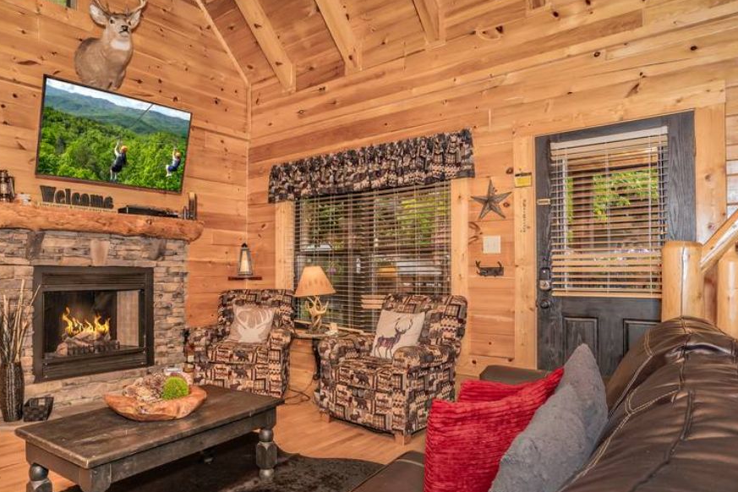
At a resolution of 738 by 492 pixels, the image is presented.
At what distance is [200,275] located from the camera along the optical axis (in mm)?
5236

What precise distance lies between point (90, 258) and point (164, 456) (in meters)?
2.67

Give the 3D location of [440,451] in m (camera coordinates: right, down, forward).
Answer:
(0.16, 0.48, 1.18)

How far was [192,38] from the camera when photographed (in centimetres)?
531

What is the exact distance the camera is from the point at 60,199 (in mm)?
4089

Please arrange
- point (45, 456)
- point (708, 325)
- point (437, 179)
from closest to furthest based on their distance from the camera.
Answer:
point (708, 325)
point (45, 456)
point (437, 179)

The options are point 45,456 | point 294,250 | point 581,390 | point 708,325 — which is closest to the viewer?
point 581,390

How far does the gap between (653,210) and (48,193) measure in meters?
4.57

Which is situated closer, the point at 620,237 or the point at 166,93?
the point at 620,237

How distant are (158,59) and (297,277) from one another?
263cm

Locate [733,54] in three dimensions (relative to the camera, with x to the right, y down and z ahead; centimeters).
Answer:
(223, -118, 342)

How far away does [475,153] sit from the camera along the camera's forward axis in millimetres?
4323

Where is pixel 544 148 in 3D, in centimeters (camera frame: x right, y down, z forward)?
(131, -73, 400)

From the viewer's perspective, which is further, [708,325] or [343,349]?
[343,349]

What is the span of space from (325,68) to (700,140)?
11.0ft

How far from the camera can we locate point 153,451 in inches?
85.5

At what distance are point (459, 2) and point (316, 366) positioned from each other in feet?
11.3

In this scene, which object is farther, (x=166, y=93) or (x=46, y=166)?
(x=166, y=93)

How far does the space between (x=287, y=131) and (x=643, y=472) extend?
5.30m

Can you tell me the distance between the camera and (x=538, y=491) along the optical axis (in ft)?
3.09

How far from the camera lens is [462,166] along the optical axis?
4.30 meters

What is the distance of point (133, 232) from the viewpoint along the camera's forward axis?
438cm

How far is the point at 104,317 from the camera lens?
4492mm
